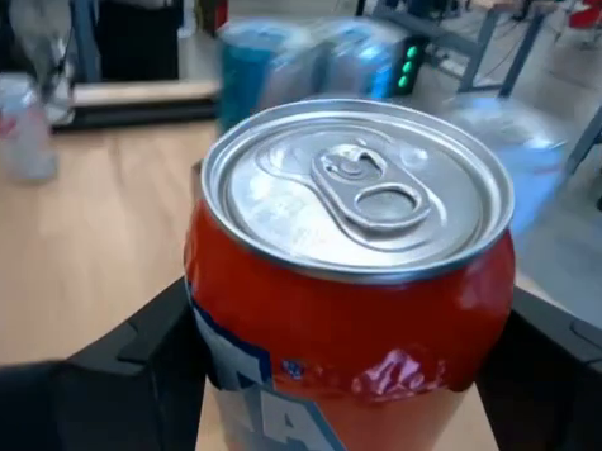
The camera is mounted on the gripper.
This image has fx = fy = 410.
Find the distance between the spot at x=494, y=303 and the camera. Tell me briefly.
Seen from the camera, the spot at x=494, y=303 lies at a depth of 6.9cm.
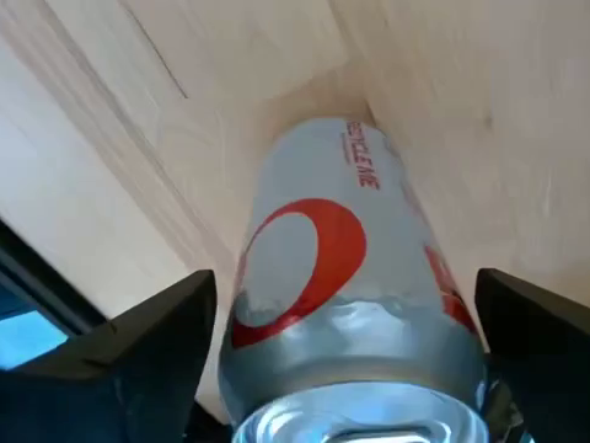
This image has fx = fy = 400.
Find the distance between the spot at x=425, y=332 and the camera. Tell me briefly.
Seen from the camera, the spot at x=425, y=332 lies at a depth of 8.2cm.
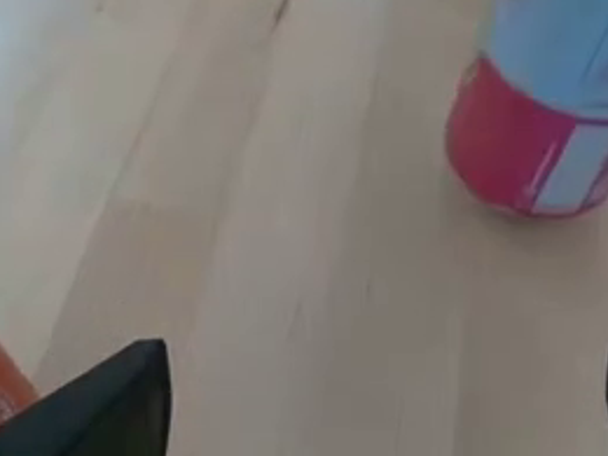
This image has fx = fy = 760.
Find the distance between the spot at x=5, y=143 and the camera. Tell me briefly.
Seen from the camera, the spot at x=5, y=143 lies at a depth of 32.3cm.
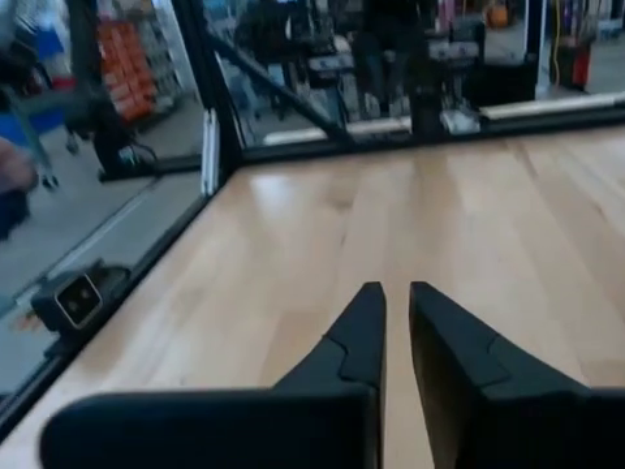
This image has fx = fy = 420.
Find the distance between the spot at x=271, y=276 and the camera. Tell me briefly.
Seen from the camera, the spot at x=271, y=276 lies at a depth of 45.9cm.
